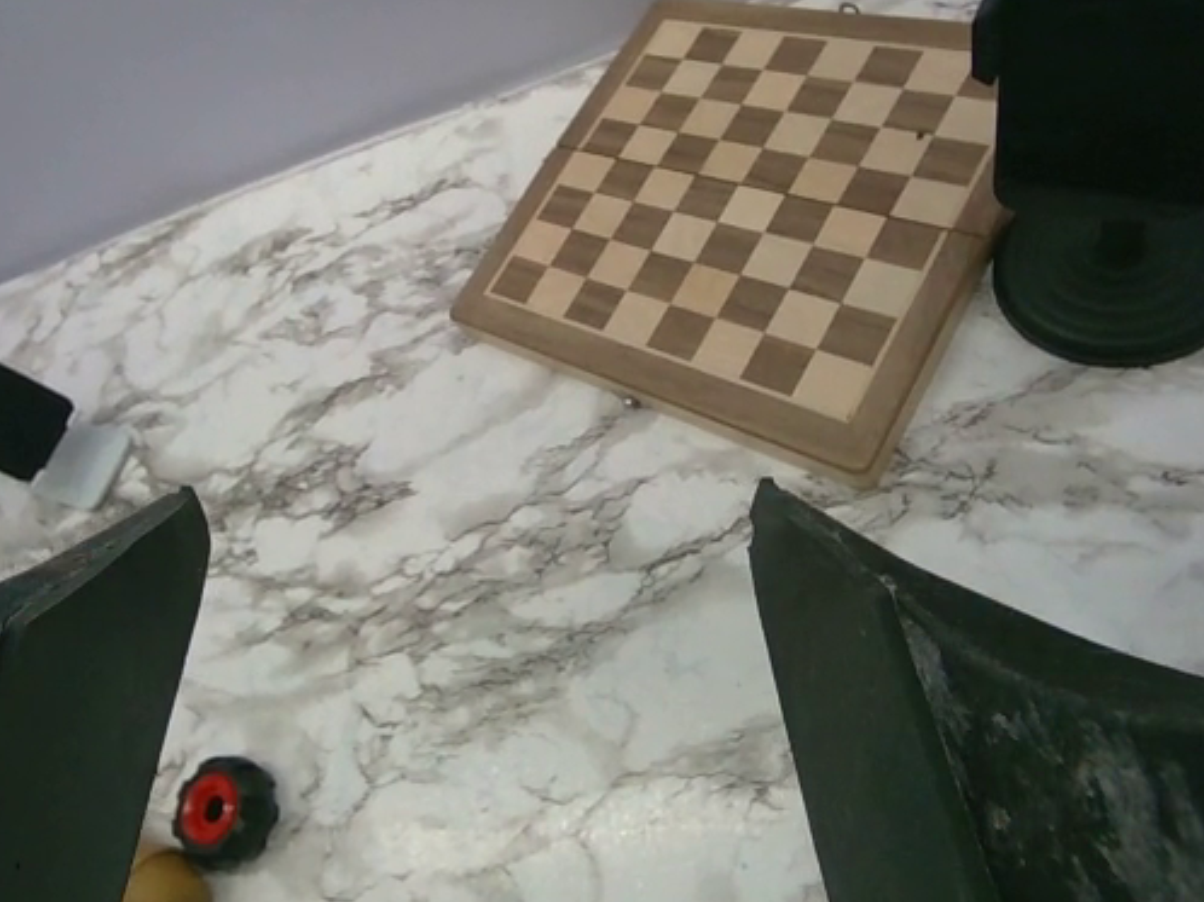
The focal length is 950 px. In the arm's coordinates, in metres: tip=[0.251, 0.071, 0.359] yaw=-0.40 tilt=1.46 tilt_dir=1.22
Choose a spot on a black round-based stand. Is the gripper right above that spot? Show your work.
Black round-based stand: at (1118, 293)
Where the gripper would land: (842, 821)
Gap right in the image ≈ 0.175 m
Gap up in the image ≈ 0.217 m
Image right, in the arm's axes = (cos(yaw), sin(yaw)) = (cos(-0.40), sin(-0.40)) = (0.921, -0.389)
Image up, in the arm's axes = (-sin(yaw), cos(yaw)) = (0.389, 0.921)
Move = gap right * image right + gap up * image up = 0.175 * (0.921, -0.389) + 0.217 * (0.389, 0.921) = (0.246, 0.132) m
Goal = tip + move = (0.251, 0.071) + (0.246, 0.132) = (0.497, 0.203) m
Length of the move = sqrt(0.246^2 + 0.132^2) = 0.279 m
Lined up (within 0.02 m)? 0.279 >= 0.02, so no
